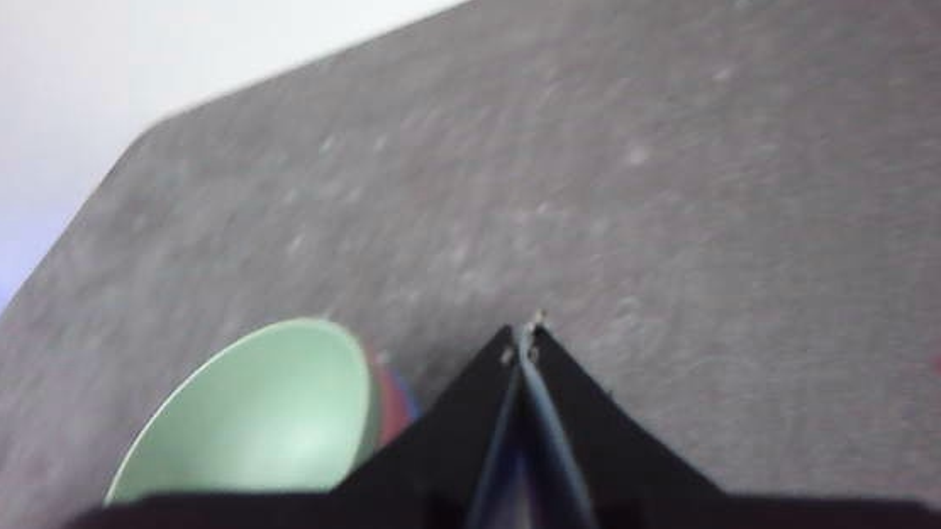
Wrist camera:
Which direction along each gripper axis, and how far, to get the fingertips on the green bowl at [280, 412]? 5.2 in left, 7.4 in down, 9.5 in forward
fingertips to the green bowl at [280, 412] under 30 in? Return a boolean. True
